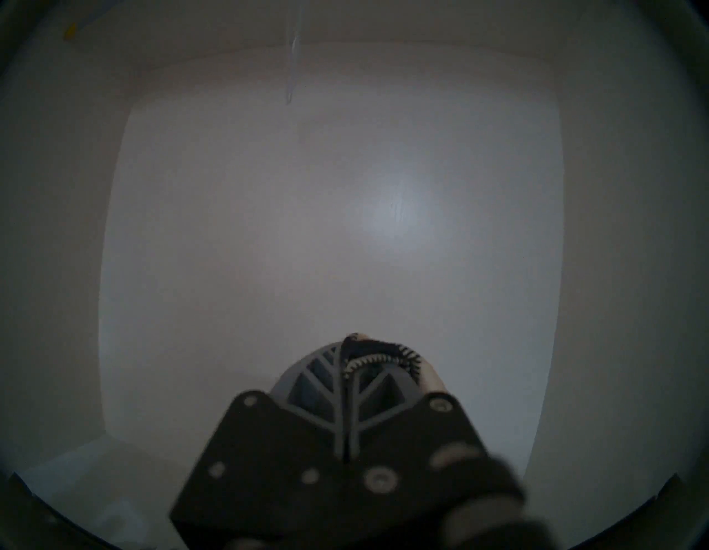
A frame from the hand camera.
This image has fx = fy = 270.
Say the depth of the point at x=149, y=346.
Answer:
From the viewpoint of this photo, the point at x=149, y=346 is 52.8 cm away.
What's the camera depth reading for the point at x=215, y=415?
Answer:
From the look of it, the point at x=215, y=415 is 50.5 cm from the camera.
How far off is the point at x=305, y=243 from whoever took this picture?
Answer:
The range from the camera to the point at x=305, y=243 is 49.0 cm.
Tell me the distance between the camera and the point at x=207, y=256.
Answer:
The point at x=207, y=256 has a depth from the camera of 51.4 cm.
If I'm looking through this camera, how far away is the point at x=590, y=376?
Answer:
The range from the camera to the point at x=590, y=376 is 32.5 cm.
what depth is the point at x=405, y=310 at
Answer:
From where the picture was taken, the point at x=405, y=310 is about 46.4 cm away.
